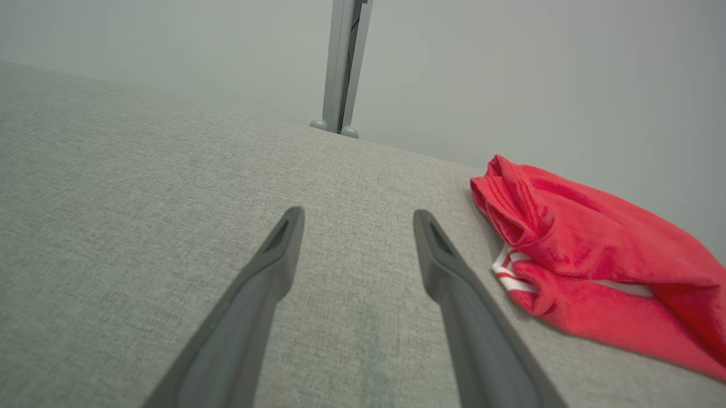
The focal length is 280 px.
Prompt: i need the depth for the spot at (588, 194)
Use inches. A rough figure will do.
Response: 9 inches

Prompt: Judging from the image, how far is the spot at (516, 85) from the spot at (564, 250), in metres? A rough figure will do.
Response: 0.42 metres

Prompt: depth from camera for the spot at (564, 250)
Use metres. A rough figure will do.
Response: 0.17 metres

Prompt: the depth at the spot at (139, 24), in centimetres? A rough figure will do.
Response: 55 centimetres

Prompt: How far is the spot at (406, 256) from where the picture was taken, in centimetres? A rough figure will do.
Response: 18 centimetres

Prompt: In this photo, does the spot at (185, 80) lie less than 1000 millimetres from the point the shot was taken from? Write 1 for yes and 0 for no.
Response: 1

